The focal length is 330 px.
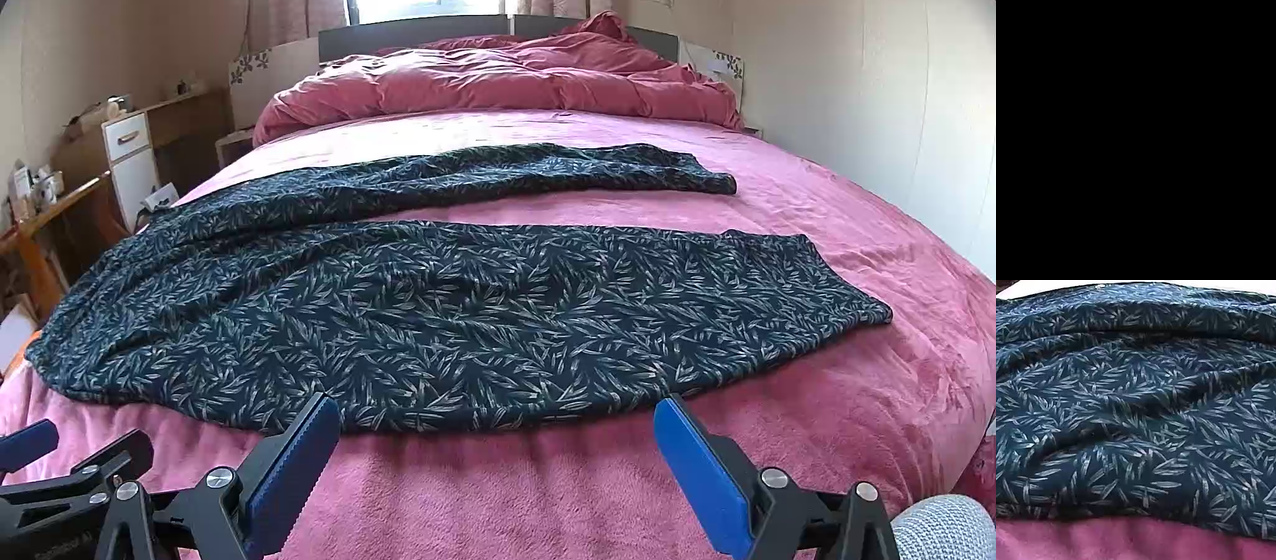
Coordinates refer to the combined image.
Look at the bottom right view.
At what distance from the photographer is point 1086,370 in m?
0.27

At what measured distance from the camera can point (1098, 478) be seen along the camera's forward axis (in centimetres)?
16.0

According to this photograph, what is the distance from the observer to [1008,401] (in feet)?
0.74

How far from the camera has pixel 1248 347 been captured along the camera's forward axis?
30.9 cm

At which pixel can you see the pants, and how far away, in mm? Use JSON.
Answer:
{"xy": [1148, 420], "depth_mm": 221}

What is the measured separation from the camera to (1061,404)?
21.7 cm

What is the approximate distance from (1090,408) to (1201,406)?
0.267ft

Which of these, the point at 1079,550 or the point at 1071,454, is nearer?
the point at 1079,550

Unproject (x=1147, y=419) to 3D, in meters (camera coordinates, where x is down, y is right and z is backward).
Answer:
(0.000, 0.007, -0.222)

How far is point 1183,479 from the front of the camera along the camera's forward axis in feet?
0.54

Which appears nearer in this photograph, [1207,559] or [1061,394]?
[1207,559]

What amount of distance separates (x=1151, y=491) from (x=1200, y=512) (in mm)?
26

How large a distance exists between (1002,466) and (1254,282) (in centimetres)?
63.7

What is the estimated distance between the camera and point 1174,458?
0.18 m

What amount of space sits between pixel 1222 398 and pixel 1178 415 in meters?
0.04

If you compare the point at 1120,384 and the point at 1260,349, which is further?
the point at 1260,349

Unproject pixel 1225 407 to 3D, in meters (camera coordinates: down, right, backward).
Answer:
(-0.010, 0.065, -0.237)

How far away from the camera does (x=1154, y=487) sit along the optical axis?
0.520 ft
